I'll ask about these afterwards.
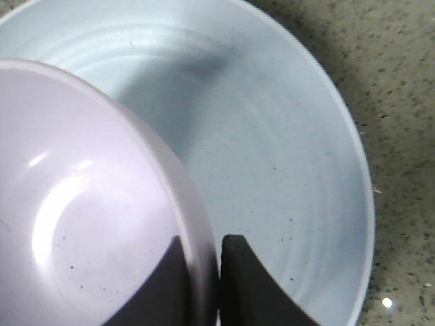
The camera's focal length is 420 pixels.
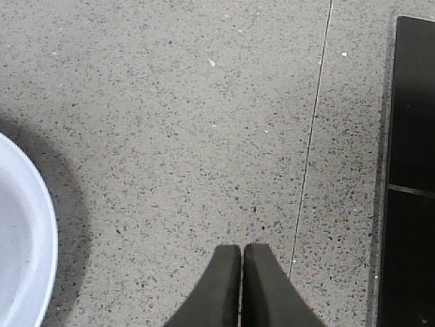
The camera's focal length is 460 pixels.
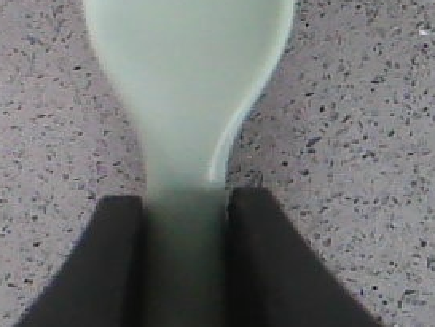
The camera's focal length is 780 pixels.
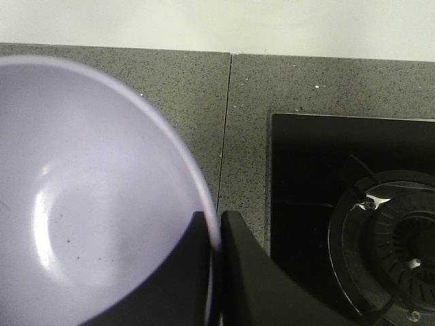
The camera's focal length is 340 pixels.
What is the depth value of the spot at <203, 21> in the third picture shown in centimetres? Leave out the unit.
12.6
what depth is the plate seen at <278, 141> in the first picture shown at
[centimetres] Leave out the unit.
19.9
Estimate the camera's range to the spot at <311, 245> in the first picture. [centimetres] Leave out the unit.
19.4
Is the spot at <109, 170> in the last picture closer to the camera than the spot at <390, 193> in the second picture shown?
Yes.
